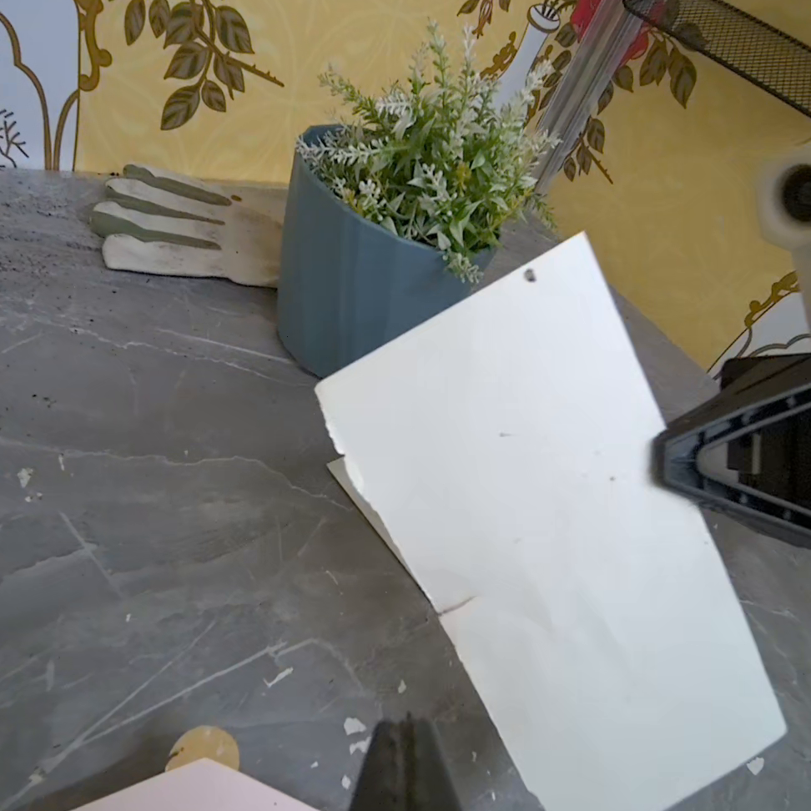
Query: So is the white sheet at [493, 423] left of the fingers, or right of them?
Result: Going by the photo, right.
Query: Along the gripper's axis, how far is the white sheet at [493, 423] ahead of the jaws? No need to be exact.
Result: Around 10 cm to go.
